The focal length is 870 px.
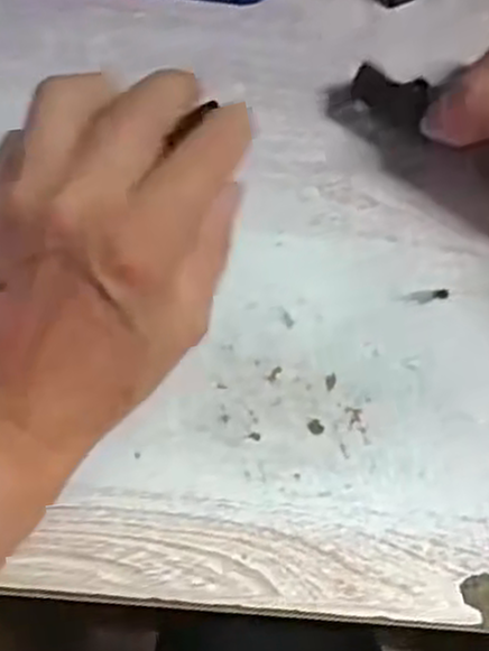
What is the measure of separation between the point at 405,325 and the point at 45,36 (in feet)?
0.705

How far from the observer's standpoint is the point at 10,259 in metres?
0.303

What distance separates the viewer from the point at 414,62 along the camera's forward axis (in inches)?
16.53

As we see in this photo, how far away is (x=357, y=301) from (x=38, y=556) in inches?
6.79

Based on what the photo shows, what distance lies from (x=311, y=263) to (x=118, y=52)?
0.454ft

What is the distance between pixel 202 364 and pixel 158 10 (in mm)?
177

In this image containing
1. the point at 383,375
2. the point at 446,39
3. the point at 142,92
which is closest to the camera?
the point at 142,92

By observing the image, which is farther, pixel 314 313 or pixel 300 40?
pixel 300 40

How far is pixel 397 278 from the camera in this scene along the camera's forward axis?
39.0 cm

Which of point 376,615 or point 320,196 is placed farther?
point 320,196

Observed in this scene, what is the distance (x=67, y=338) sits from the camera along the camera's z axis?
0.974 feet

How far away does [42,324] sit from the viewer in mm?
298

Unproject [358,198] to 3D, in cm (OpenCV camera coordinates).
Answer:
(5.0, -5.6, 40.3)

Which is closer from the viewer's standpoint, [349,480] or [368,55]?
[349,480]

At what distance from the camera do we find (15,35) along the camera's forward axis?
41.5cm

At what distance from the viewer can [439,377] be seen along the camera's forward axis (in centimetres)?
37.5

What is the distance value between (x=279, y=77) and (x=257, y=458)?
18.1 cm

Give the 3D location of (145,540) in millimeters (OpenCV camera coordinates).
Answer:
(-40, 86, 339)

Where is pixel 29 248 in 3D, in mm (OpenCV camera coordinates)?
(-75, -27, 301)

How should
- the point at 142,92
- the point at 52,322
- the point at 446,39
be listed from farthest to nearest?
the point at 446,39 > the point at 142,92 > the point at 52,322

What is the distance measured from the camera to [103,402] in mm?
308

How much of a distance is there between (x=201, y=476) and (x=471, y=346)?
0.129 m

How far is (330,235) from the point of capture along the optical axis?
1.294 ft
